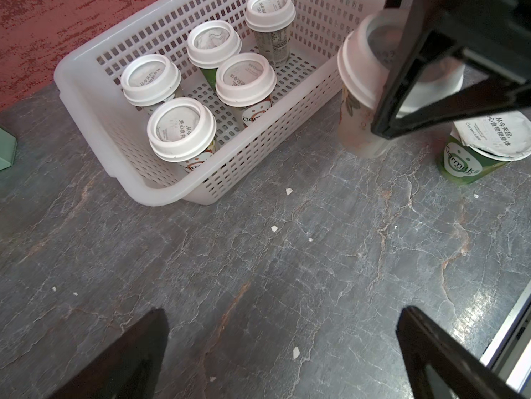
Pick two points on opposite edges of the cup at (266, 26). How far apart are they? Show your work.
Physical size ~ 6.0 cm
Opposite edges: (246, 23), (289, 30)
Size in pixels = sqrt((289 - 246)**2 + (30 - 23)**2) = 44 px
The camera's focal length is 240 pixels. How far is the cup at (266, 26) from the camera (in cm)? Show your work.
Distance from the camera = focal length * physical size / size in pixels = 240 * 6.0 / 44 = 32.7 cm
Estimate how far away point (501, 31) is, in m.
0.073
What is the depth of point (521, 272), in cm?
23.8
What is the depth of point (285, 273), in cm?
25.8
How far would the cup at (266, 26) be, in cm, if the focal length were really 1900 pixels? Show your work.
Distance from the camera = focal length * physical size / size in pixels = 1900 * 6.0 / 44 = 259.1 cm
